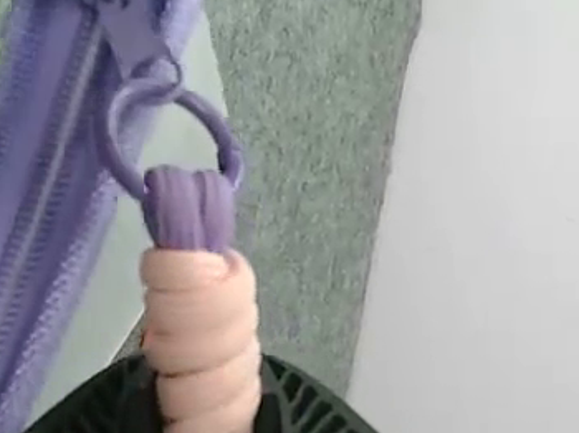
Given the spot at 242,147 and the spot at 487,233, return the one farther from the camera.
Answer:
Of the spot at 242,147 and the spot at 487,233, the one with the larger depth is the spot at 487,233.
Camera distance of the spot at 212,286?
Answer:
The spot at 212,286 sits 9.2cm from the camera.
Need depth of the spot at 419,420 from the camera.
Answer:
The camera is separated from the spot at 419,420 by 49.5cm.
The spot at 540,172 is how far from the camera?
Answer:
In this image, the depth of the spot at 540,172 is roughly 47.8cm.
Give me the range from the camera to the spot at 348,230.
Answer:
The distance between the lens and the spot at 348,230 is 49.5cm.
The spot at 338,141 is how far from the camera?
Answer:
The distance from the camera to the spot at 338,141 is 47.2cm.
